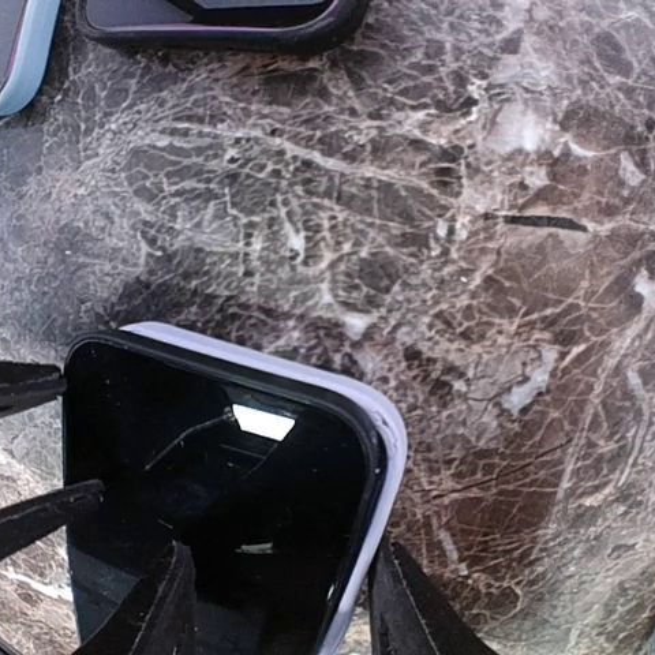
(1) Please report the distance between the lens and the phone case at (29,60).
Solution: 10.4 cm
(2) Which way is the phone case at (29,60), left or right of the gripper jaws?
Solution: left
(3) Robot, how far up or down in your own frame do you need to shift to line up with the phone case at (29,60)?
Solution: up by 11.1 cm
